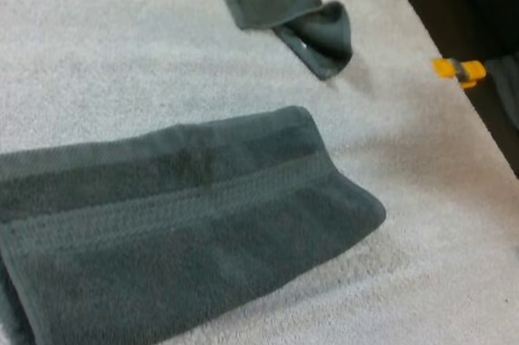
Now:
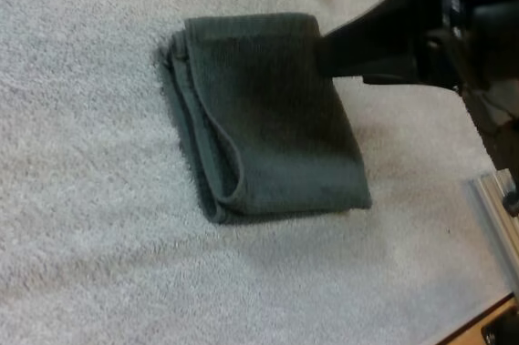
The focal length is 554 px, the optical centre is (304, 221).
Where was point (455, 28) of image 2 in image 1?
moved
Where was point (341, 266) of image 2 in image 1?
[397, 342]
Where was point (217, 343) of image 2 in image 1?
out of view
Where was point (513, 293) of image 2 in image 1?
out of view
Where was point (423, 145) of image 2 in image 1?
[473, 215]
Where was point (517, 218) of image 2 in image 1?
out of view
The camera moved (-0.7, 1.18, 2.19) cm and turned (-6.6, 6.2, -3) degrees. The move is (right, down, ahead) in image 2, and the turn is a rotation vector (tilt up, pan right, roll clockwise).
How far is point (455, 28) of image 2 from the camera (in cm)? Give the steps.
In image 1: it moved, so can't triangulate
Estimated depth ≈ 29.2 cm
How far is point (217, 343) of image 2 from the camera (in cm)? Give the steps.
In image 1: out of view, so can't triangulate
Estimated depth ≈ 32.3 cm
